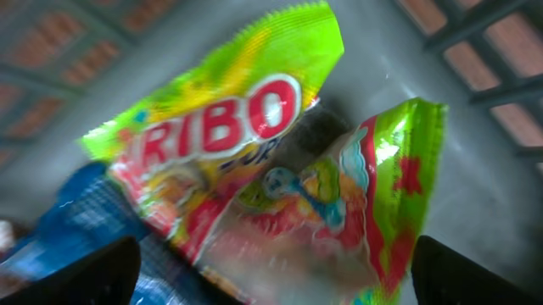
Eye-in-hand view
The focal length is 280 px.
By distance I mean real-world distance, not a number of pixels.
Q: Distance of point (x=523, y=230) relative to point (x=525, y=144)?
A: 4.9 cm.
Q: Relative to the camera, is point (x=523, y=230) farther off than point (x=16, y=105)? (yes/no)
A: Yes.
Q: How far are point (x=413, y=68) and point (x=58, y=246) from each other?
A: 19.4 cm.
